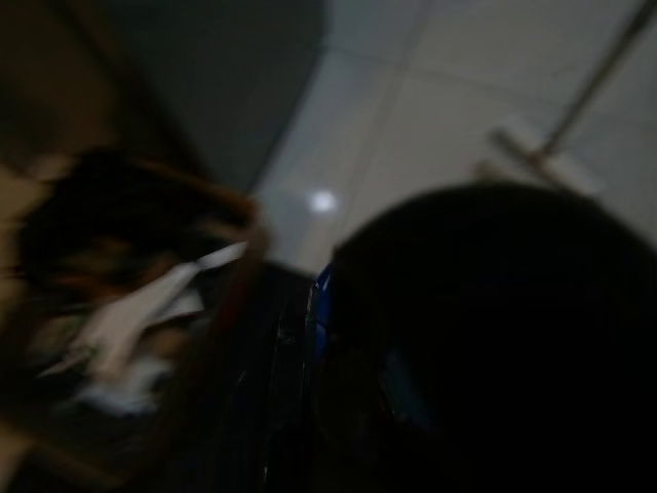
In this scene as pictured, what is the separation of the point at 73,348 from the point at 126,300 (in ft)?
0.388

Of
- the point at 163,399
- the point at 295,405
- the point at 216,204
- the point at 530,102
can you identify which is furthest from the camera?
the point at 530,102

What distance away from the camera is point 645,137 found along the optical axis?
87.3 centimetres

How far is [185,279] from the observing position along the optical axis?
0.653 metres

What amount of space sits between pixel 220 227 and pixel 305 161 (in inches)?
10.76

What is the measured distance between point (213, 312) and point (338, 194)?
0.376m

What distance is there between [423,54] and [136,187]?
0.717 m

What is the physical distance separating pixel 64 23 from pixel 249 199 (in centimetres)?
35.2

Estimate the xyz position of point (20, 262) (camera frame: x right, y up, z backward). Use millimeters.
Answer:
(-447, -20, -596)

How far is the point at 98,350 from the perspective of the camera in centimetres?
59.9

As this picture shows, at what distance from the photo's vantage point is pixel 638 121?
0.884 metres

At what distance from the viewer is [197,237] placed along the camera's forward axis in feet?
2.305

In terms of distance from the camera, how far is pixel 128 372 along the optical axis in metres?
0.637

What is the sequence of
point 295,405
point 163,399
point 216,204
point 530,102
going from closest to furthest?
point 295,405 → point 163,399 → point 216,204 → point 530,102

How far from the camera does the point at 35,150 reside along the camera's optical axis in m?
0.891

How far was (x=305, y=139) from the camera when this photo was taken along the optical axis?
36.62 inches

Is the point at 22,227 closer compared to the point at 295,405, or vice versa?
the point at 295,405

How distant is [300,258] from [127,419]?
41.2 centimetres

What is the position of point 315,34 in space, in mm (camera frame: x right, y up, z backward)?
(-25, 469, -898)

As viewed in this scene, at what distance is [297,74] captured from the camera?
0.877 meters

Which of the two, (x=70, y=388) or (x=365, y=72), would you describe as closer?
(x=70, y=388)

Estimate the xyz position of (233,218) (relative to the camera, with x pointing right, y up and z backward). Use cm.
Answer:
(-17.3, 5.6, -76.4)

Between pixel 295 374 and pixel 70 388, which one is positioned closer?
pixel 295 374
